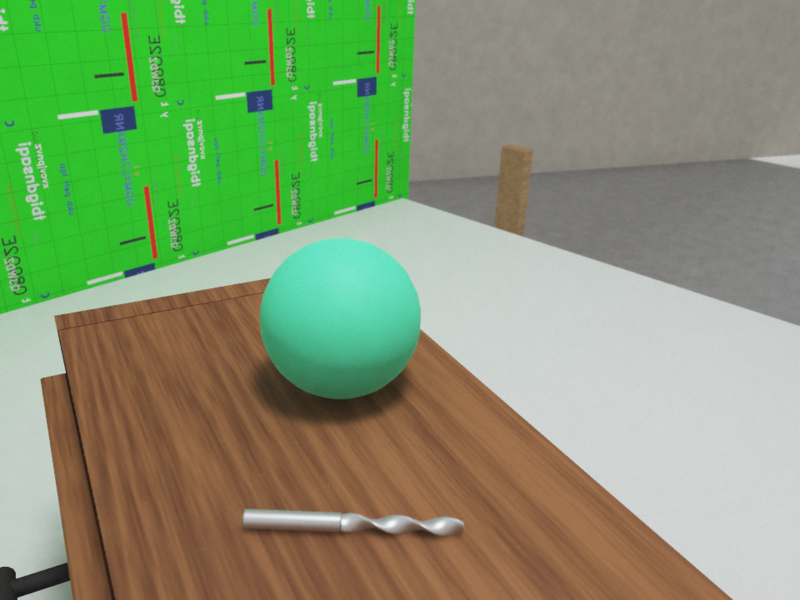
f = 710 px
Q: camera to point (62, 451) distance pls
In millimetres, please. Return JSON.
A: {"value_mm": 293}
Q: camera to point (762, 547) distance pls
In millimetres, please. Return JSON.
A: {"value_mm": 456}
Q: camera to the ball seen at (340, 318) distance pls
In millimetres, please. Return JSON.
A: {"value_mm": 261}
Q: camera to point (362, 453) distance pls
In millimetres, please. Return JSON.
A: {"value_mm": 268}
